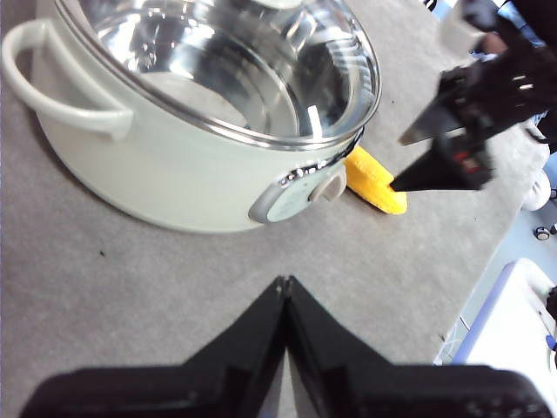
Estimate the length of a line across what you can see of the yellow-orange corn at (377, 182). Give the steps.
Real size ~ 4.2 cm
Opposite edges: (362, 200), (387, 172)
Size in pixels = sqrt((387 - 362)**2 + (200 - 172)**2) = 38 px
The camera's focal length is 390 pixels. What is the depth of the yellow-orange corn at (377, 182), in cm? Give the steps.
Depth = focal length * real size / size in pixels = 390 * 4.2 / 38 = 43.1 cm
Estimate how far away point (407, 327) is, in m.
0.396
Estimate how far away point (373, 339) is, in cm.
37.0
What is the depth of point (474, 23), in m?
0.294
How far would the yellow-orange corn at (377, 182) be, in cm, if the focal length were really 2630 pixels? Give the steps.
Depth = focal length * real size / size in pixels = 2630 * 4.2 / 38 = 290.7 cm
